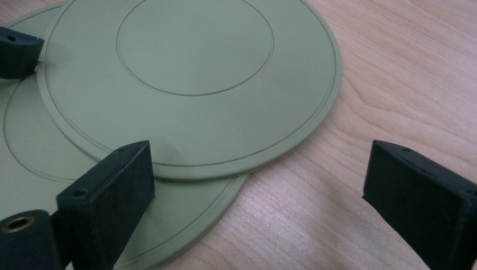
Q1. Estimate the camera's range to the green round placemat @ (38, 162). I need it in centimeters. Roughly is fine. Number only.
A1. 10

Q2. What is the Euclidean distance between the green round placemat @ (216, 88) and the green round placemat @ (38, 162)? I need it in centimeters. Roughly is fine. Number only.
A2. 8

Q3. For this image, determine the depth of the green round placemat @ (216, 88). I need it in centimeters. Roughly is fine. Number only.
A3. 12

